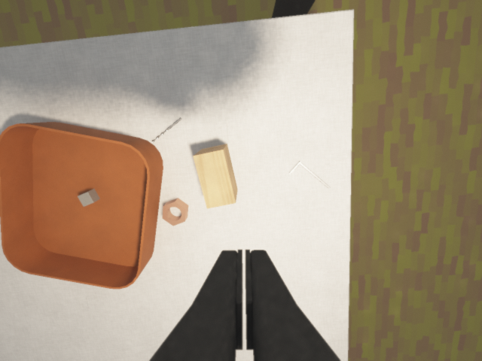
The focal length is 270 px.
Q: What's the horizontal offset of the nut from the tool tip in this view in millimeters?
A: left by 124 mm
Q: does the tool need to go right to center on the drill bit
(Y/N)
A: N
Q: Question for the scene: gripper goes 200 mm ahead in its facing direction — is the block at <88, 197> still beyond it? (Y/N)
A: Y
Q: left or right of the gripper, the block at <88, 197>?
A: left
